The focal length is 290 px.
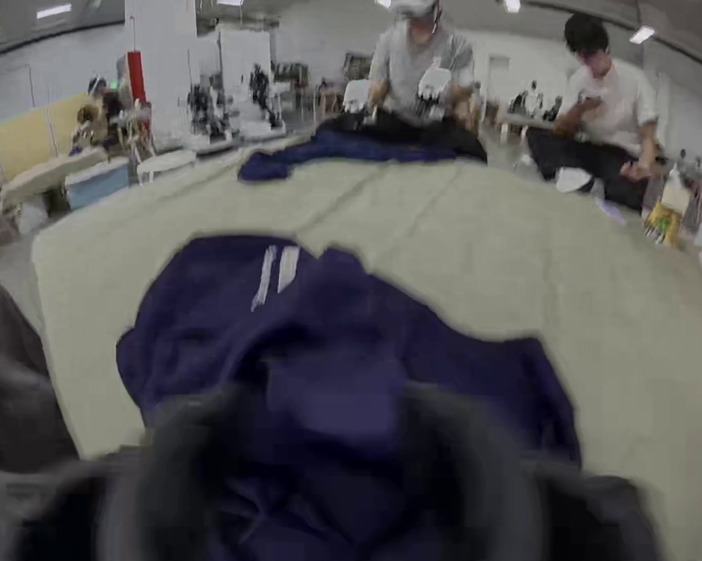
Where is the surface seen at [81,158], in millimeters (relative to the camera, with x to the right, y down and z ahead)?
(-2471, -1104, 1775)

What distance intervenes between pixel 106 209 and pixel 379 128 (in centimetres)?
108.6

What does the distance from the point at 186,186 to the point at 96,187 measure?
6.818 ft

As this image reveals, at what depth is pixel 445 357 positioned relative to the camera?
0.179 metres

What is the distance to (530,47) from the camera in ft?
16.923

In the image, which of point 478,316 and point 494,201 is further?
point 494,201

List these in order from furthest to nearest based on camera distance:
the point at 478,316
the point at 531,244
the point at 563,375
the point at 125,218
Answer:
the point at 125,218 → the point at 531,244 → the point at 478,316 → the point at 563,375

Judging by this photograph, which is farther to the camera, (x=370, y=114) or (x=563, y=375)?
(x=370, y=114)

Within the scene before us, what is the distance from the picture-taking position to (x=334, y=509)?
102 mm

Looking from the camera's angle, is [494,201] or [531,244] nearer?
[531,244]

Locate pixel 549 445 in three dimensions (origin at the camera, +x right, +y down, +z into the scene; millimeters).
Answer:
(129, 106, 143)

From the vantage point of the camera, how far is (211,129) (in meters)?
3.029

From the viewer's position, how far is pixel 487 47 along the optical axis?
18.864 ft

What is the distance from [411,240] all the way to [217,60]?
5069mm

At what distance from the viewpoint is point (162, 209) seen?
0.558m

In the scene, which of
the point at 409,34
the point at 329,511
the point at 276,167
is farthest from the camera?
the point at 409,34

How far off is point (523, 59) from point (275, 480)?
9.221m

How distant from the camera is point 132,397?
19.5 cm

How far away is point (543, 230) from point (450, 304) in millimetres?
329

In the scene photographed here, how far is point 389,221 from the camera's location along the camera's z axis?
48.9 cm

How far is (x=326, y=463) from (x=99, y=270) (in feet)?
1.581

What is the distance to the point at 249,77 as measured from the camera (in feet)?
10.675

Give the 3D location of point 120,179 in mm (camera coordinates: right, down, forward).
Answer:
(-1977, -857, 1910)
